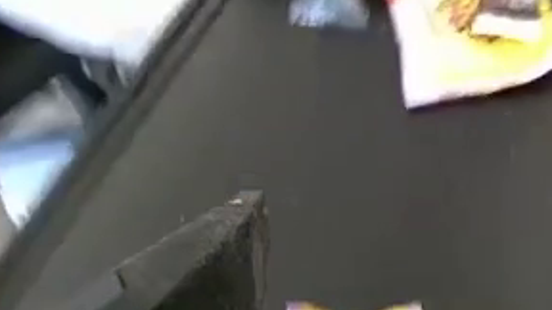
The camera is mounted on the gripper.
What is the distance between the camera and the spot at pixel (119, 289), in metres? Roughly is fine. Roughly 0.07 metres.
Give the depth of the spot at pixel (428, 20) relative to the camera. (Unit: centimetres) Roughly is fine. Depth: 29 centimetres.
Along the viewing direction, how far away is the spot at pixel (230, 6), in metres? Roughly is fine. It's 0.34 metres away.
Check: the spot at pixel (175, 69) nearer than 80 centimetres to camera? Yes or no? Yes.
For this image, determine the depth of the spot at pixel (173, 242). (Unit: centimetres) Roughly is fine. Close to 9 centimetres.
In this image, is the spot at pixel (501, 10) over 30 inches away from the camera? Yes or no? No.
